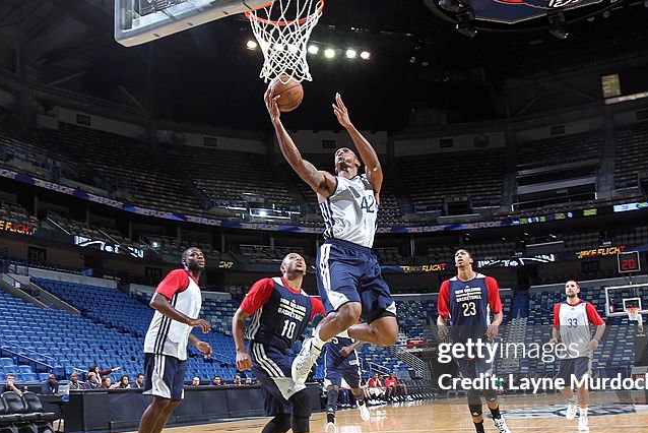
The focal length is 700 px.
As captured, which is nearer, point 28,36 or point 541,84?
point 28,36

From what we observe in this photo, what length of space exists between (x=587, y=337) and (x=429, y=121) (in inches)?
1177

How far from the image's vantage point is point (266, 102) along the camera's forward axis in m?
5.20

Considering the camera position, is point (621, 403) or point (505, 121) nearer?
point (621, 403)

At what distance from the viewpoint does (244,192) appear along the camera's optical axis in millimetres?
34203

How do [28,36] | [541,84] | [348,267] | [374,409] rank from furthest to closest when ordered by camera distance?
1. [541,84]
2. [28,36]
3. [374,409]
4. [348,267]

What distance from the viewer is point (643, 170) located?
108ft

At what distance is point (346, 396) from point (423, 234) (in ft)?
52.9

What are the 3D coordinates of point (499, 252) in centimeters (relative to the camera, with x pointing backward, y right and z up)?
(-3580, 902, -187)

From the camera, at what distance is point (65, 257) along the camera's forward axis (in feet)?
96.1

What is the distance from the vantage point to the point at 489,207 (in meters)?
35.1

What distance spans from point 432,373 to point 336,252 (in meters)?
9.44

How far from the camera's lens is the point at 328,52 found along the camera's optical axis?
28.9 metres

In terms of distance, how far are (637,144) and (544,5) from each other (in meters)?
22.8

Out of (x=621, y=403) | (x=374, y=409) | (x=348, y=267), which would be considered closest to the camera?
(x=348, y=267)

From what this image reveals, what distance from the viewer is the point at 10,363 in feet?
53.8

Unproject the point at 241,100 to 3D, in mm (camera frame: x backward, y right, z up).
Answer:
(-35523, -4194, 5864)

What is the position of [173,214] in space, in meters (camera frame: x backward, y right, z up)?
(-30.34, -6.58, 0.05)

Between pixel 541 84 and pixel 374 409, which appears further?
pixel 541 84

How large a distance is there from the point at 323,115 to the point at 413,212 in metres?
7.02

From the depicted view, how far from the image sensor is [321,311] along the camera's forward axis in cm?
611

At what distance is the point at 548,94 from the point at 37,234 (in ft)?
86.8

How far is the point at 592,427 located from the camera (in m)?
9.43
